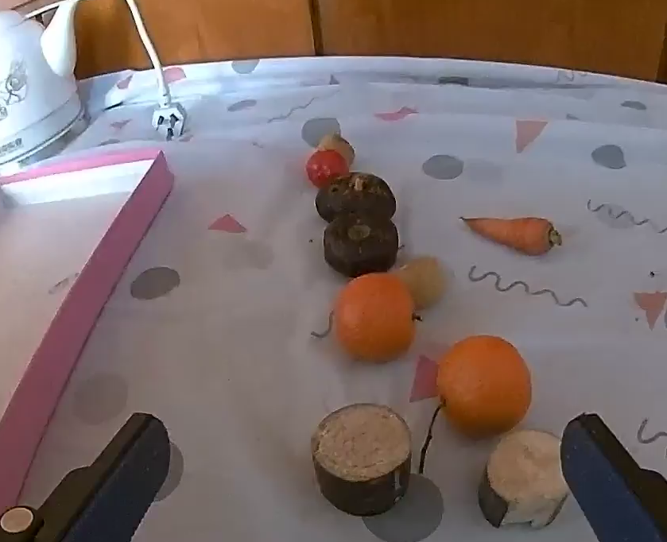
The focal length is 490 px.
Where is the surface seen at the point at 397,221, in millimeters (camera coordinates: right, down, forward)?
(40, -31, 302)

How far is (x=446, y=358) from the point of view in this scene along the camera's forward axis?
18.8cm

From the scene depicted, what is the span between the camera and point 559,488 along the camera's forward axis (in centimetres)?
14.0

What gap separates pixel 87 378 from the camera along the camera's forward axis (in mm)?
219

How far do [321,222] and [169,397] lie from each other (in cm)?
14.5

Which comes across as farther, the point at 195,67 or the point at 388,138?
the point at 195,67

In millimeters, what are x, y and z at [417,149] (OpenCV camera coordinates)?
(64, -93, 361)

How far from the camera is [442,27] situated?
45.0 cm

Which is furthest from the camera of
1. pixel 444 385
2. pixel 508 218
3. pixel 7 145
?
pixel 7 145

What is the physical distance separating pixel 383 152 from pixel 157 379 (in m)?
0.23

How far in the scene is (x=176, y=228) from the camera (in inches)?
12.23

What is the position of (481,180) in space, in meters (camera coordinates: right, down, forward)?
(0.103, -0.064, 0.329)

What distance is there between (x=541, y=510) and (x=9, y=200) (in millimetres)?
446

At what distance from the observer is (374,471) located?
0.15 metres

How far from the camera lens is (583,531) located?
14.4cm

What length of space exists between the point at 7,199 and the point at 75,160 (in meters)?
0.09

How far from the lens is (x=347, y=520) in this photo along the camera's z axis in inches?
6.37

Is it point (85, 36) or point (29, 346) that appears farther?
point (85, 36)

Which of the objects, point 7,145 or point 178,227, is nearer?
point 178,227

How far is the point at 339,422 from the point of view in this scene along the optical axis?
0.556ft

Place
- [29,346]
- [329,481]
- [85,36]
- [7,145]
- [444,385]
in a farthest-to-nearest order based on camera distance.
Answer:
[85,36] → [7,145] → [29,346] → [444,385] → [329,481]

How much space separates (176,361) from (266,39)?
0.40 meters

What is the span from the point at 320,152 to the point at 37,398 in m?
0.23
